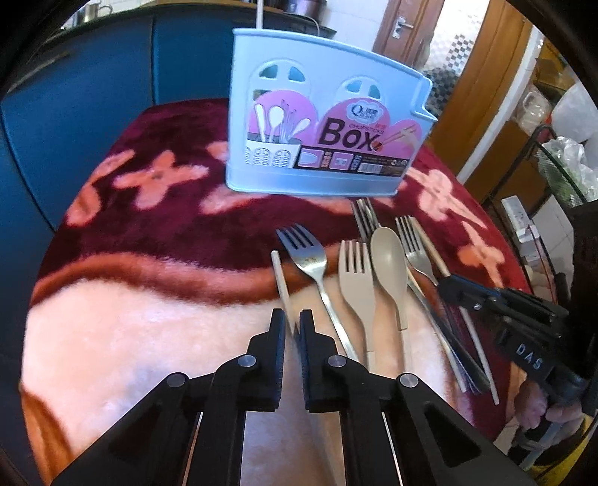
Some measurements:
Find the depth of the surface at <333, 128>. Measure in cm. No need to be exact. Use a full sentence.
The camera's distance to the surface at <333, 128> comes out to 16 centimeters.
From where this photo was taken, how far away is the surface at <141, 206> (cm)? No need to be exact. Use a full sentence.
In this image, the depth of the surface at <141, 206> is roughly 17 centimeters.
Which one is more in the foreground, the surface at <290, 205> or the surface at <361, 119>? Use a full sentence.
Out of the surface at <290, 205> and the surface at <361, 119>, closest to the camera is the surface at <361, 119>.
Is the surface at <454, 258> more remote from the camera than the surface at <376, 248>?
yep
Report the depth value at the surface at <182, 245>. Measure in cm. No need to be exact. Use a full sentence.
By my estimate, the surface at <182, 245> is 15 centimeters from the camera.
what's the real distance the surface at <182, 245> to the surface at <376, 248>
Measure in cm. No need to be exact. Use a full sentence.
The estimated distance from the surface at <376, 248> to the surface at <182, 245> is 14 centimeters.
